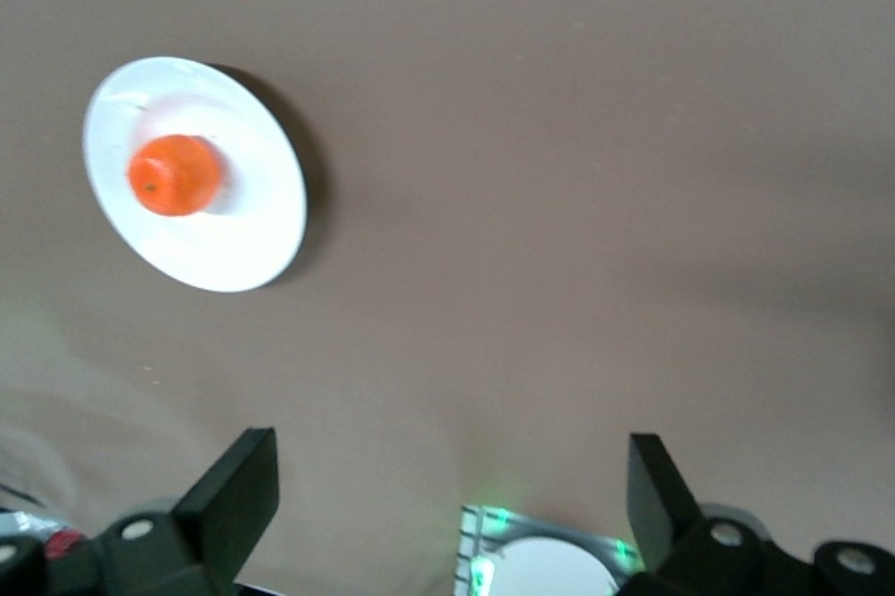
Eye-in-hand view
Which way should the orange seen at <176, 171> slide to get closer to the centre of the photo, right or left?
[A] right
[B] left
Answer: [A] right
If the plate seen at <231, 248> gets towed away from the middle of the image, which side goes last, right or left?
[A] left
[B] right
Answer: [B] right
